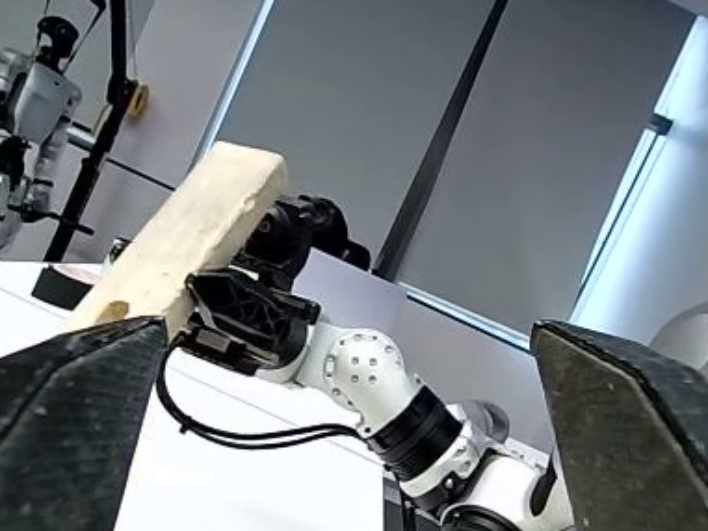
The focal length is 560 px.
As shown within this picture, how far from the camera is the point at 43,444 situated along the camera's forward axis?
0.063 meters

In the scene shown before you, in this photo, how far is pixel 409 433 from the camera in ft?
1.244

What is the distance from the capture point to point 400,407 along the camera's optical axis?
1.241ft

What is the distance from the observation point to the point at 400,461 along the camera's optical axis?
383 millimetres

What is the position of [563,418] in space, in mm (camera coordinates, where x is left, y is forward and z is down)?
(-34, 88, 25)

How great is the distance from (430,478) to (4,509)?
0.359 m

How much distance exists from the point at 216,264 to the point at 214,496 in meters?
0.315

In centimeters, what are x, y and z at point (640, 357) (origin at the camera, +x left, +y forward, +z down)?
(-3.8, 7.4, 1.2)

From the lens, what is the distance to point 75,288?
813 mm

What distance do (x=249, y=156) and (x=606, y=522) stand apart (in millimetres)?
257

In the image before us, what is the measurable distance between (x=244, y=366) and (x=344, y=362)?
8.2cm

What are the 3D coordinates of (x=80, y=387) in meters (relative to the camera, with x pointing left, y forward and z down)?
(0.035, 0.071, 0.015)

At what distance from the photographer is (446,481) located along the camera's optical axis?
1.252ft

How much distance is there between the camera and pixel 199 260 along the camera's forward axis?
0.267 m

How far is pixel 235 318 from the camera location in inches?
11.48

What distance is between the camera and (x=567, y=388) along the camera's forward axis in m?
0.087

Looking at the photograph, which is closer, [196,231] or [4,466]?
[4,466]

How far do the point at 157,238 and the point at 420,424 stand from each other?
214 mm
